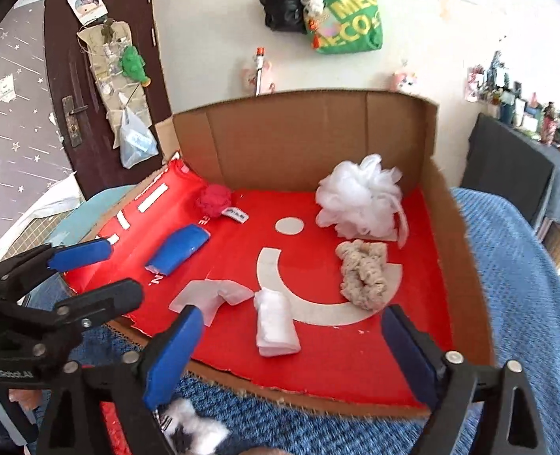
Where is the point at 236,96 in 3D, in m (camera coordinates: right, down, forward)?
(-0.248, -0.735, 1.206)

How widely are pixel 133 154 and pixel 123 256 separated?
1039mm

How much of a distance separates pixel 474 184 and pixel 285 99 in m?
1.181

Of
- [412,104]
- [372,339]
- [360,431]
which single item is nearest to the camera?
[360,431]

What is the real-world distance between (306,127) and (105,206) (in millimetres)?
479

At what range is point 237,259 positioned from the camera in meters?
0.236

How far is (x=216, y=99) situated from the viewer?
4.083ft

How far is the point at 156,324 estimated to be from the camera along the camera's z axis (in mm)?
178

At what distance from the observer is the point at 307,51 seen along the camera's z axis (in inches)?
37.45

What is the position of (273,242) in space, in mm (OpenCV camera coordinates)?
(-6, 16, 250)

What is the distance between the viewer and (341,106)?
24.2 cm

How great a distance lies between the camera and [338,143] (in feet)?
0.886

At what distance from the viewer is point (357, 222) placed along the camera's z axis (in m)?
0.217

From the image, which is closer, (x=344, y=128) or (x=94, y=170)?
(x=344, y=128)

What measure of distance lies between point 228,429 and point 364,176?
23.7 centimetres

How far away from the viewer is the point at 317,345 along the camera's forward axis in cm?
15.4

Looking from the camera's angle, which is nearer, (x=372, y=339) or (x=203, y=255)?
(x=372, y=339)

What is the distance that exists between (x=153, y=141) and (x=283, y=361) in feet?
4.131

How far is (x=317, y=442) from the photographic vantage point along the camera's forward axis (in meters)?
0.101

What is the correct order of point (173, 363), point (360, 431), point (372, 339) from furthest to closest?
point (372, 339)
point (360, 431)
point (173, 363)

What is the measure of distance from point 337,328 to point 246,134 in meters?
0.254

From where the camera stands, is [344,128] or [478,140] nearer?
[344,128]

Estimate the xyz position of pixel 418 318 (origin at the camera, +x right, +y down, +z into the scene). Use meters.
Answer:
(0.103, 0.067, 0.151)
